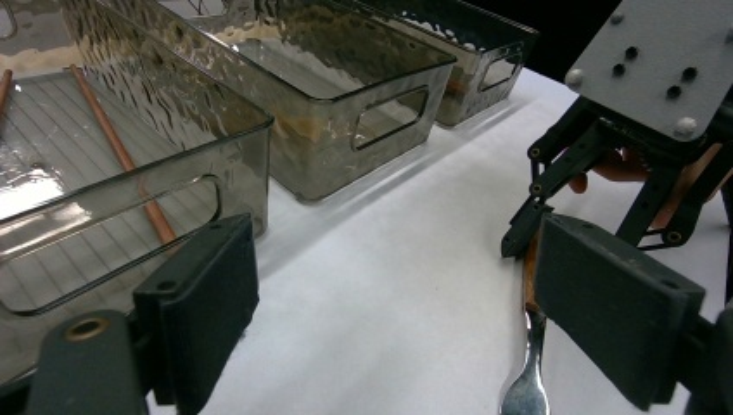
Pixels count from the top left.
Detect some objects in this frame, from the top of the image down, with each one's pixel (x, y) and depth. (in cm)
clear plastic bin: [500, 25]; 42.8 cm
clear plastic bin: [348, 94]; 21.3 cm
brown wooden stick: [152, 210]; 21.3 cm
clear plastic bin: [78, 230]; 13.0 cm

